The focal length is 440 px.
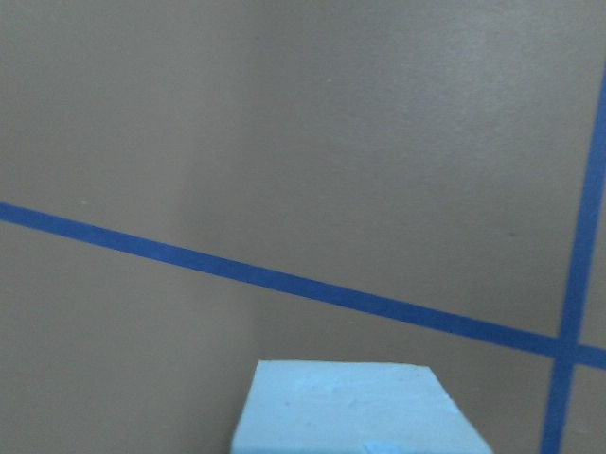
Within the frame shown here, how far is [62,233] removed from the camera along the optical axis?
24.4cm

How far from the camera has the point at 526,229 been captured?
0.717 ft

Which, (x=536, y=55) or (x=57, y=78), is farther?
(x=57, y=78)

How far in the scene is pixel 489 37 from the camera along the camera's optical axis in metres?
0.228

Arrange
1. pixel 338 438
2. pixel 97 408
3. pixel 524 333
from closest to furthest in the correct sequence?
pixel 338 438, pixel 524 333, pixel 97 408

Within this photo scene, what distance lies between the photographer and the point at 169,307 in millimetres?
234

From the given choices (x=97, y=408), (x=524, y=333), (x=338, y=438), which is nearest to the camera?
(x=338, y=438)

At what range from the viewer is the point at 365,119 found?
0.231 metres

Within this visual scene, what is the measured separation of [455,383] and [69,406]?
0.671 ft

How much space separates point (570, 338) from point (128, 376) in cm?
22.7

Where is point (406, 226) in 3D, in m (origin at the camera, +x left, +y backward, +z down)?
(-0.053, -0.225, 0.001)

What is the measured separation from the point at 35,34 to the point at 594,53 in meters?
0.307

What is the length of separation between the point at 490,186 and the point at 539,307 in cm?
6.4

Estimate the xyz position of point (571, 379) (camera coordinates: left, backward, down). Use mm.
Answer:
(-130, -211, 75)

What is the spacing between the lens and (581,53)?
8.76 inches

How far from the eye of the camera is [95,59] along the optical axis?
249mm

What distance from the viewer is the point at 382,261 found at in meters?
0.225

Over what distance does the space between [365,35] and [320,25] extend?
0.025 metres

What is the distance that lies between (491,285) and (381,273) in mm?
55

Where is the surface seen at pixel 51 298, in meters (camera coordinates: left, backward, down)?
(0.140, -0.242, 0.041)

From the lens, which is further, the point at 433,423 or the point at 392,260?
the point at 392,260

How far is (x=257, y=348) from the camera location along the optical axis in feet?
0.748
